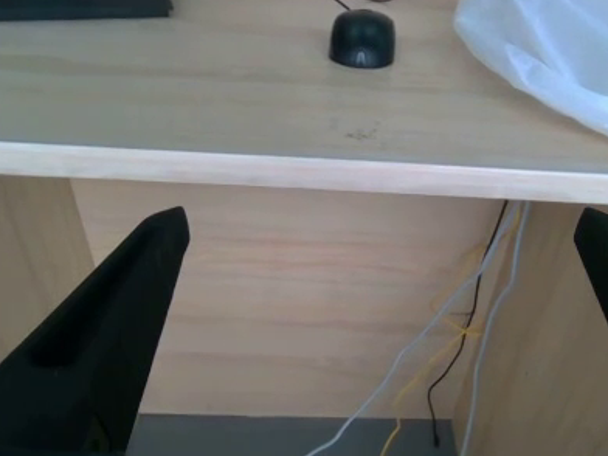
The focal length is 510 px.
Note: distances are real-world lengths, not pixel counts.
Going straight from the point at (79, 33) to the point at (359, 386) covers 88.6 cm.
The picture puts the point at (79, 33) at a depth of 43.3 cm.
Relative to the camera, the point at (137, 58) sits at a depth of 38.3 cm.
